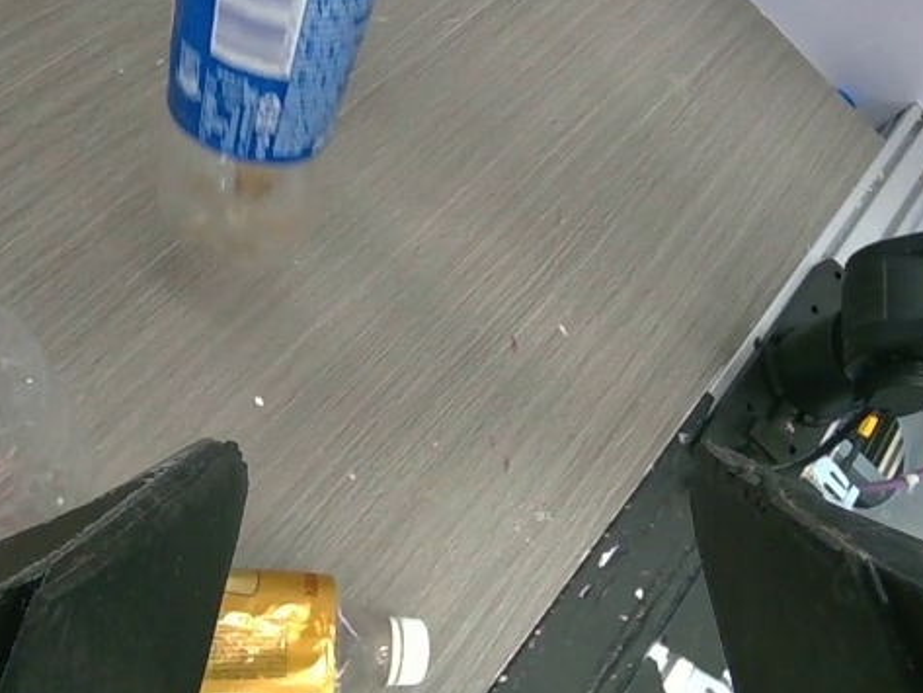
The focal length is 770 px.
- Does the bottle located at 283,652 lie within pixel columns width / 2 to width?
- no
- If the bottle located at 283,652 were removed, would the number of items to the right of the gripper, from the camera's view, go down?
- no
